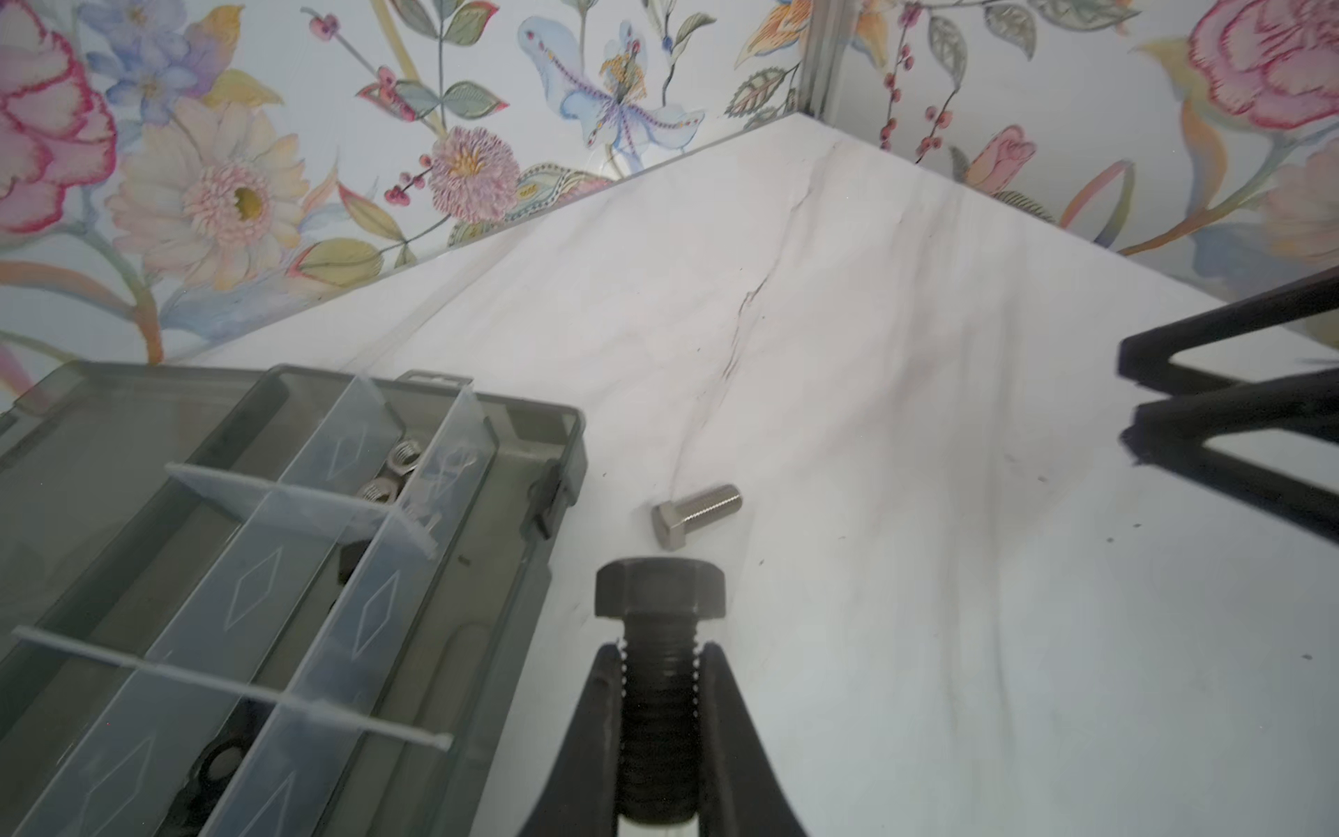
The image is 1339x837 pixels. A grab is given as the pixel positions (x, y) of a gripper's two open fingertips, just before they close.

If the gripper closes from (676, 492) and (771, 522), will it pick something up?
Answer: No

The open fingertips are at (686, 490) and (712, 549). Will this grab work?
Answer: Yes

